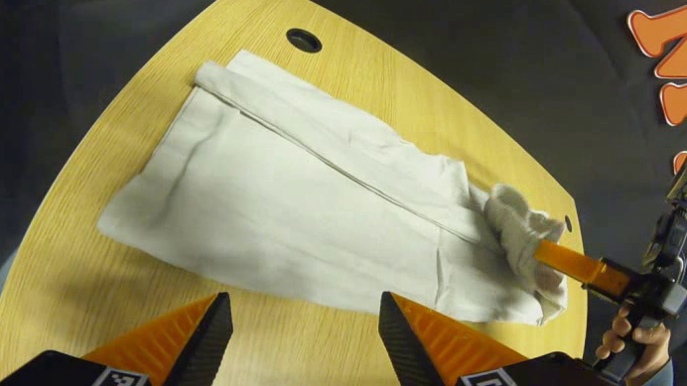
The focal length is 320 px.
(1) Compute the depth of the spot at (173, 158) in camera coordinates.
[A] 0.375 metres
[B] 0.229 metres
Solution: [B] 0.229 metres
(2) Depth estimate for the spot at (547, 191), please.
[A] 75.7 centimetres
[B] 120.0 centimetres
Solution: [A] 75.7 centimetres
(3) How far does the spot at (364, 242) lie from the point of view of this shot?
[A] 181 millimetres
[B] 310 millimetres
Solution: [B] 310 millimetres
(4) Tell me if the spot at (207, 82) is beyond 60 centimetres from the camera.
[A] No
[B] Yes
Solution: [A] No
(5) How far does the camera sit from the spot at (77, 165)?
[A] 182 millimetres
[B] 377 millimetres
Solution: [A] 182 millimetres
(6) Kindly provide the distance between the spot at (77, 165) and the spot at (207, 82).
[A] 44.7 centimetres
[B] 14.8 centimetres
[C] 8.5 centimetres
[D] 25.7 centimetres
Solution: [B] 14.8 centimetres
